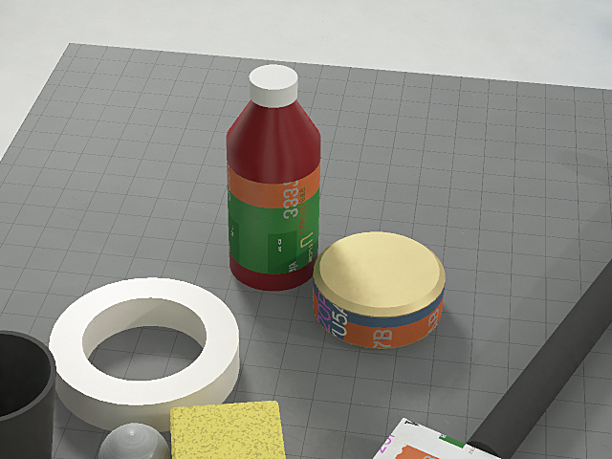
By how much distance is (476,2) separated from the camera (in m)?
2.65

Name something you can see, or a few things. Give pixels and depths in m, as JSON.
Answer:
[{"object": "can", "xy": [378, 290], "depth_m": 0.825}]

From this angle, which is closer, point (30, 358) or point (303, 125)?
point (30, 358)

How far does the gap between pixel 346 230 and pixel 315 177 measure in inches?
3.92

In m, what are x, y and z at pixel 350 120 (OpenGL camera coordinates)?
(0.035, 0.087, -1.047)

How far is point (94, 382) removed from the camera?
30.36 inches

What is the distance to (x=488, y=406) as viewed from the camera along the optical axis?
79.4cm

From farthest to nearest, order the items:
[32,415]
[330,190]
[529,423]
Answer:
[330,190]
[529,423]
[32,415]

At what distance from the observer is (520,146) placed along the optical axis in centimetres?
102.0

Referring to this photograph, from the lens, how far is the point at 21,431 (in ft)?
2.26

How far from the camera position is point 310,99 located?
42.12 inches

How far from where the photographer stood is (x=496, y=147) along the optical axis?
1.02 m

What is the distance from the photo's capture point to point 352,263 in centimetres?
84.6

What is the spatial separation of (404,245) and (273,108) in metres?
0.13

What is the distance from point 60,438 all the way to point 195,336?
4.46 inches

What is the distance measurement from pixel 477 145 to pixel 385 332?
9.96 inches

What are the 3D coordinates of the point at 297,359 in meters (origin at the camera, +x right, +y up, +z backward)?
(-0.005, -0.081, -0.825)

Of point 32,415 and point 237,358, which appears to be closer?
point 32,415
